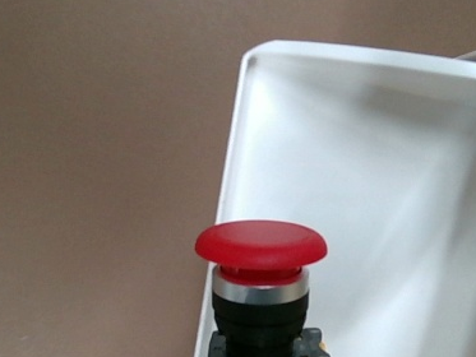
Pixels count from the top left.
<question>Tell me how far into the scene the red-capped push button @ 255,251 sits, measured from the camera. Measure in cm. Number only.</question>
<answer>14.3</answer>
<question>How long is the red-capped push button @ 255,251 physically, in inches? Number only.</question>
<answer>1.5</answer>
